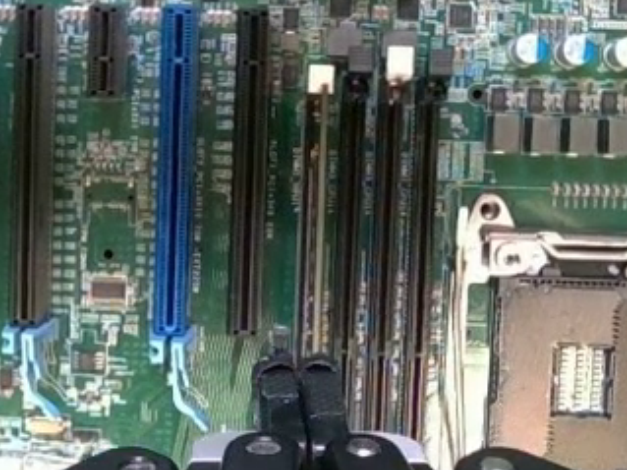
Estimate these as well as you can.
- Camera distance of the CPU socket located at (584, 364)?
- 23.0 centimetres
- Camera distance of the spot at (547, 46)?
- 22.0 centimetres
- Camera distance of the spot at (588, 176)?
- 22.5 centimetres
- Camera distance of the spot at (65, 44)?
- 21.2 centimetres
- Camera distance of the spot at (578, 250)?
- 22.4 centimetres
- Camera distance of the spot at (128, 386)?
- 22.6 centimetres
